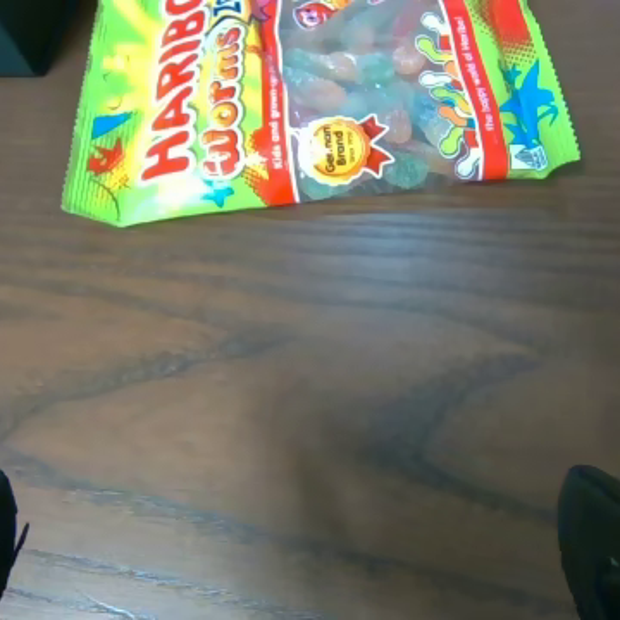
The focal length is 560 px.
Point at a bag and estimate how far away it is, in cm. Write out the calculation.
Pixel: (266, 102)
Edges: (78, 112), (567, 112)
Size in pixels = 567 − 78 = 489 px
Actual size ≈ 19.0 cm
Distance = focal length × actual size / size in pixels = 560 × 19.0 / 489 = 21.8 cm
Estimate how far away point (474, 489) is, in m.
0.164
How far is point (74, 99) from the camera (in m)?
0.257
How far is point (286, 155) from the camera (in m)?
0.206
